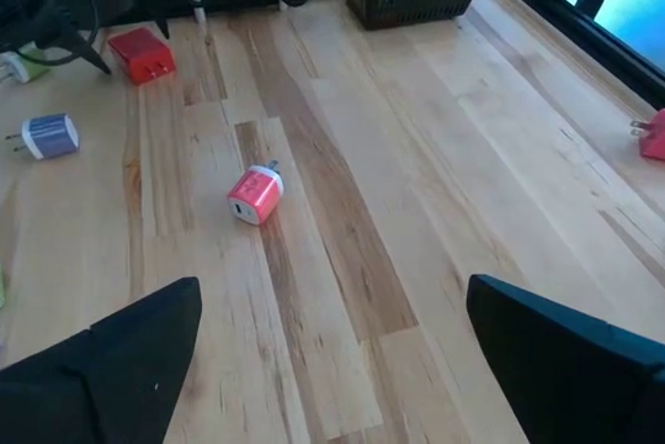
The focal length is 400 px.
The fingertips would draw level with the red plug block located at (142, 53) after a forward move of 0.342 meters.
In my own camera frame, to point at the red plug block located at (142, 53) I have to go up.
Seen from the wrist camera, the red plug block located at (142, 53) is offset from the fingertips by 0.177 meters to the left.
